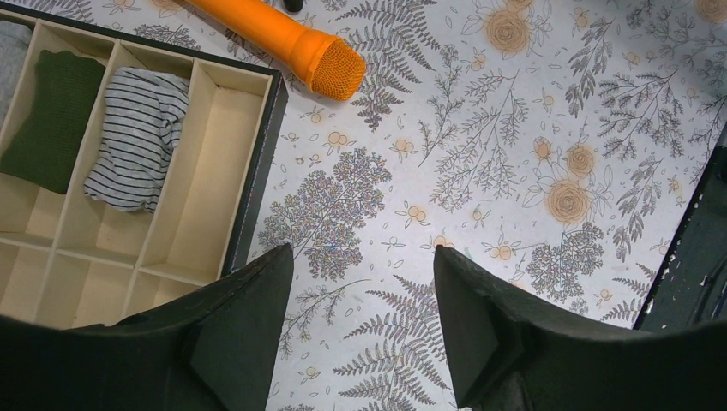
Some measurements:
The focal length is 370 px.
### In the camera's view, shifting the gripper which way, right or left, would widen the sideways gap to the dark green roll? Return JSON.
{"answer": "right"}

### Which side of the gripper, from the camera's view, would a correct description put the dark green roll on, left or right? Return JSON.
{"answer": "left"}

